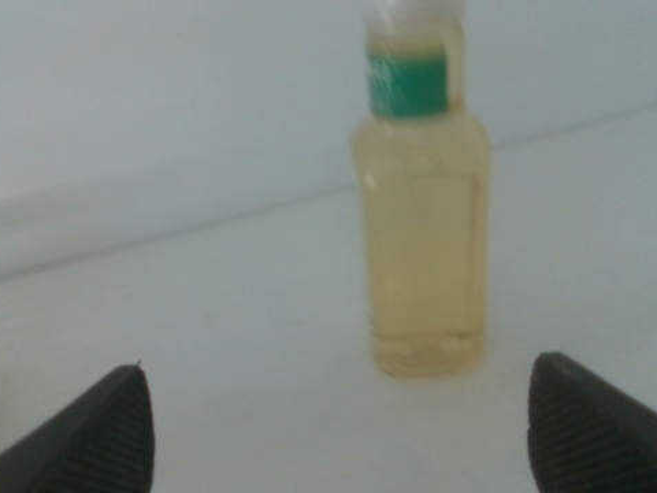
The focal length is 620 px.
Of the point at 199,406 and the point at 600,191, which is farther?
the point at 600,191

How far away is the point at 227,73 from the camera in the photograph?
1.482 ft

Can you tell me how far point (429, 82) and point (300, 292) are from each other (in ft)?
0.674

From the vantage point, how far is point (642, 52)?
1.765 ft

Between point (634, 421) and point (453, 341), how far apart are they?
0.232 meters

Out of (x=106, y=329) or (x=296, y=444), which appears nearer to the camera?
(x=296, y=444)

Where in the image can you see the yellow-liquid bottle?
(420, 234)

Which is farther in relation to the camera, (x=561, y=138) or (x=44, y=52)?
(x=561, y=138)

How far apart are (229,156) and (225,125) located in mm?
26

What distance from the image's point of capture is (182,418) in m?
0.342

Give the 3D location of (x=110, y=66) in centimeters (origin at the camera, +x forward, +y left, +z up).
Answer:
(42.5, 15.0, 12.4)

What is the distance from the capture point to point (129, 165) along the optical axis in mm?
467

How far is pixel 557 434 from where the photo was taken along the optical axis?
0.351 feet

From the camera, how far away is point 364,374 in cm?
35.4

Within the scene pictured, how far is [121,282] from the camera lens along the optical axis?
467 millimetres

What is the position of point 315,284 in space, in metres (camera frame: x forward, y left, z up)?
(0.435, 0.009, -0.026)

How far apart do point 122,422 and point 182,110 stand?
0.386m

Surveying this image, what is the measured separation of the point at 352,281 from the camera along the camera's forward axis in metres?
0.435
